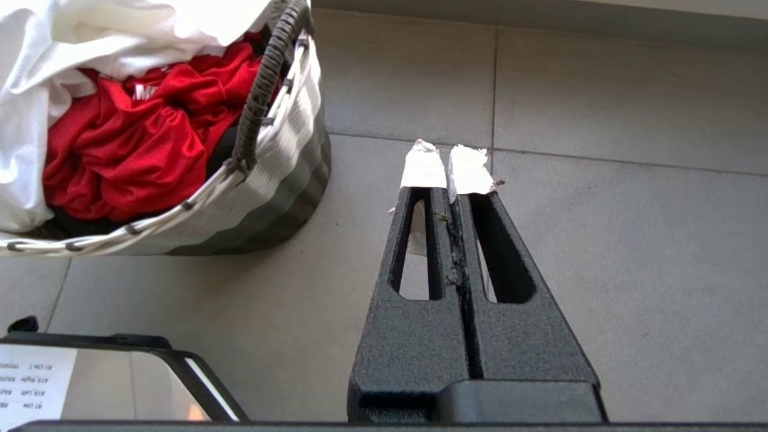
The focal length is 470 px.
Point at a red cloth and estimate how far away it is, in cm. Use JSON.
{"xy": [132, 145], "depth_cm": 34.1}
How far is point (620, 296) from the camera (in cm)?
66.2
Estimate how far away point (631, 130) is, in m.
0.744
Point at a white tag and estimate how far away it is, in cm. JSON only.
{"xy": [8, 379], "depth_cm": 38.5}
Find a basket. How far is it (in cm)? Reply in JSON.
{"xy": [252, 204], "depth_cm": 43.9}
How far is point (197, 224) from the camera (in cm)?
38.1
